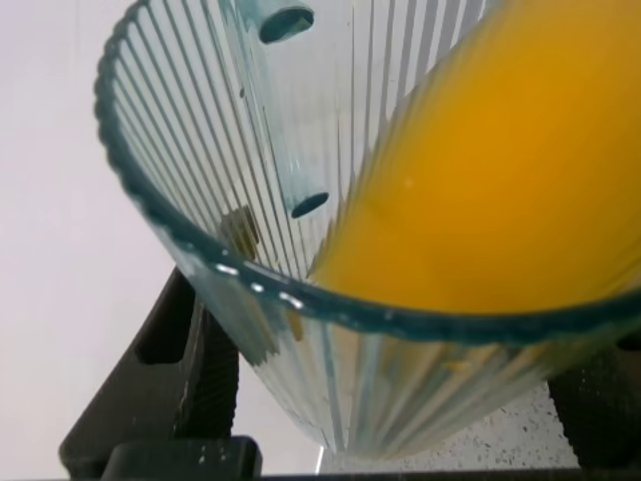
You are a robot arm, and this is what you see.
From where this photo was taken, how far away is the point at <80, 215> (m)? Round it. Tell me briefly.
The point at <80, 215> appears at a camera distance of 0.33 metres.
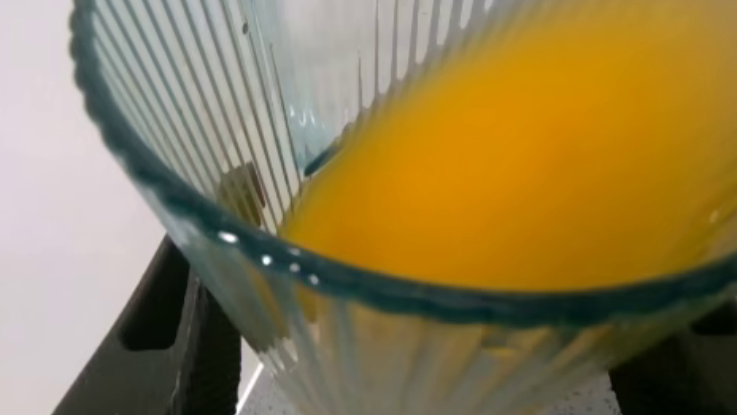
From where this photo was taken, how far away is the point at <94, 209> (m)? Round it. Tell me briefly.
The point at <94, 209> appears at a camera distance of 0.31 metres.
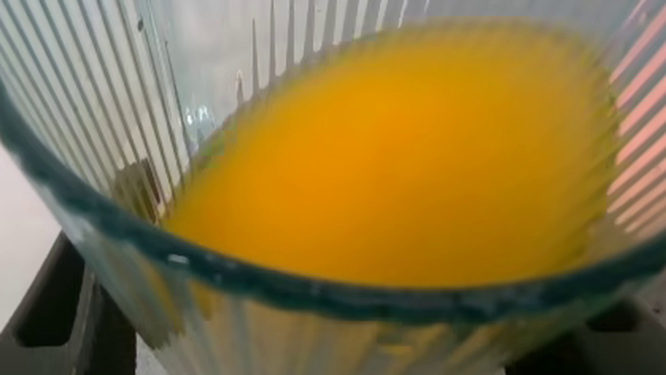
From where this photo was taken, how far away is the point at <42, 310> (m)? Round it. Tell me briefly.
The point at <42, 310> appears at a camera distance of 0.08 metres.
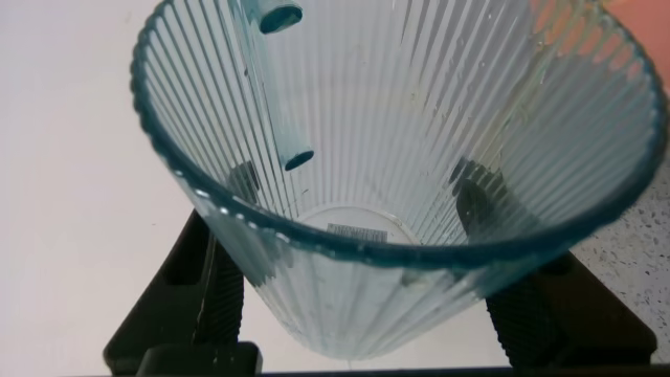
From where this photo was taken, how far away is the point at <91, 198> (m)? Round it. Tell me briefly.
The point at <91, 198> appears at a camera distance of 0.38 metres.
